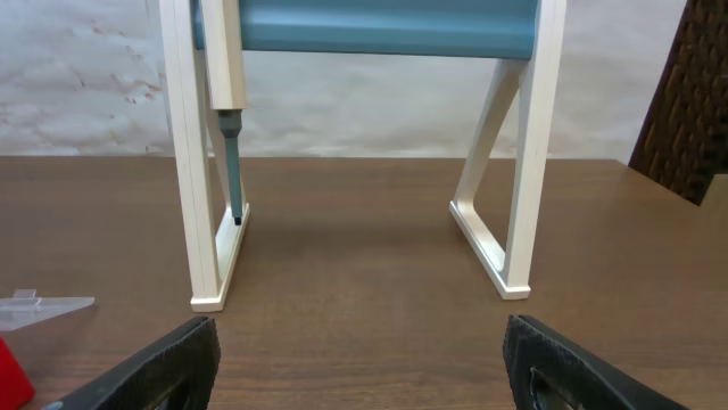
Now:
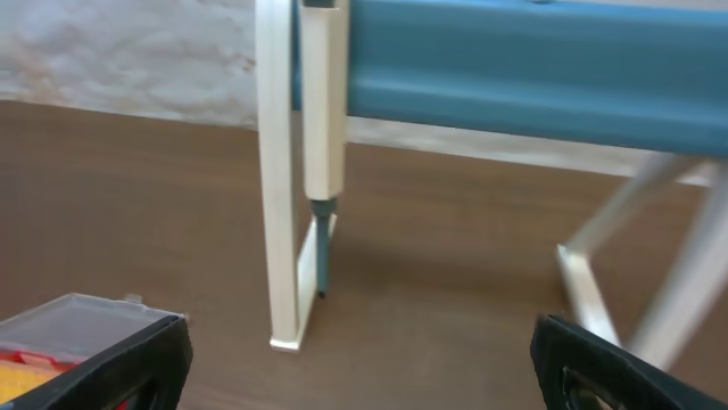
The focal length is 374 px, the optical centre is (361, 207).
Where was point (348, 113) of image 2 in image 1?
[243, 47]
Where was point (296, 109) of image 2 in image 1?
[199, 49]
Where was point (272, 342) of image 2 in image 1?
[193, 301]
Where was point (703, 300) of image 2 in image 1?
[537, 170]
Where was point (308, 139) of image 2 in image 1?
[211, 60]
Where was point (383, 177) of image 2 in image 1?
[292, 177]
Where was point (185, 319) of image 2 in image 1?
[95, 302]
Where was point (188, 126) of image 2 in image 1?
[86, 159]
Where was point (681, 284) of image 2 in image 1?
[520, 160]
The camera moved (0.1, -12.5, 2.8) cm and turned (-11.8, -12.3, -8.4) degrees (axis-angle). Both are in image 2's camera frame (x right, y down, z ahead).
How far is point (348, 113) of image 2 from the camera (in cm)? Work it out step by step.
Same point in image 1: (243, 47)
Lens distortion: small
With the camera's turn undone = (243, 47) rotated by (11.8, 12.3, 8.4) degrees = (350, -57)
Shift in y = -57 − 113 = -170 px
Pixels from centre = -57 − 207 = -264 px
Depth = (focal length × move down − pixels from centre × move ahead) / shift = (374 × (-12.5) − (-264) × 2.8) / (-170) = (-4675 − (-739.2)) / (-170) = -3935.8 / (-170) = 23.2 cm
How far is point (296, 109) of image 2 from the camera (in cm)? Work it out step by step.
Same point in image 1: (199, 49)
Lens distortion: small
With the camera's turn undone = (199, 49) rotated by (11.8, 12.3, 8.4) degrees = (305, -56)
Shift in y = -56 − 109 = -165 px
Pixels from centre = -56 − 207 = -263 px
Depth = (focal length × move down − pixels from centre × move ahead) / shift = (374 × (-12.5) − (-263) × 2.8) / (-165) = (-4675 − (-736.4)) / (-165) = -3938.6 / (-165) = 23.9 cm
